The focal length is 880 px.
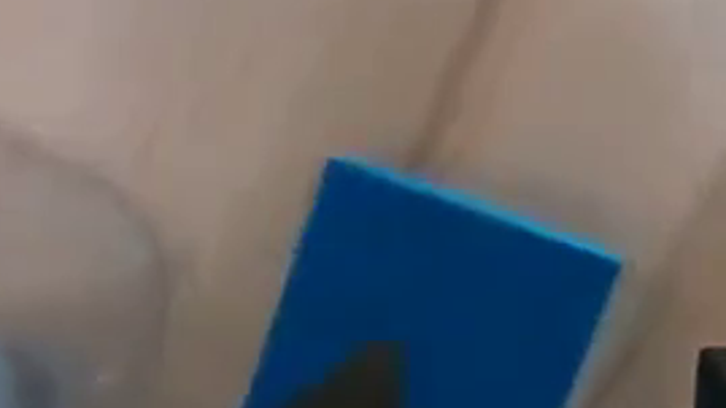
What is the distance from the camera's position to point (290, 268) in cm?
19.1

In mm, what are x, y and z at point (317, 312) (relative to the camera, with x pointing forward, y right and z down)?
(180, -9, 22)

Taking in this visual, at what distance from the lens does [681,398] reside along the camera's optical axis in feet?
0.597

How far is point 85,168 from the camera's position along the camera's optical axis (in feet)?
0.641

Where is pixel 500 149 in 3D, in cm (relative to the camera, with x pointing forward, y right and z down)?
(18.0, 2.9, -1.1)

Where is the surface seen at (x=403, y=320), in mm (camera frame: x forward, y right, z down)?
(177, 9, 23)

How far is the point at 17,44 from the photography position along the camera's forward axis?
0.634ft

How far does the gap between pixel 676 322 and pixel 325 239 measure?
7.6cm

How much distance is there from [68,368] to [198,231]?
0.044 m

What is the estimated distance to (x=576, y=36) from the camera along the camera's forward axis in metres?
0.174

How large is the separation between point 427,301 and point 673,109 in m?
0.064

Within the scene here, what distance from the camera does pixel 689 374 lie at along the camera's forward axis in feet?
0.593

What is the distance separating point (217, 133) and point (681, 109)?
9.6cm

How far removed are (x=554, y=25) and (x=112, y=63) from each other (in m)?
0.092

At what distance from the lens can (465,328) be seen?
0.175 m

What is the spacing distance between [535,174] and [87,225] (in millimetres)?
97

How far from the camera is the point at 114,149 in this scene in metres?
0.194

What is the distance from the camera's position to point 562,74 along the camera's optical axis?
6.90 inches
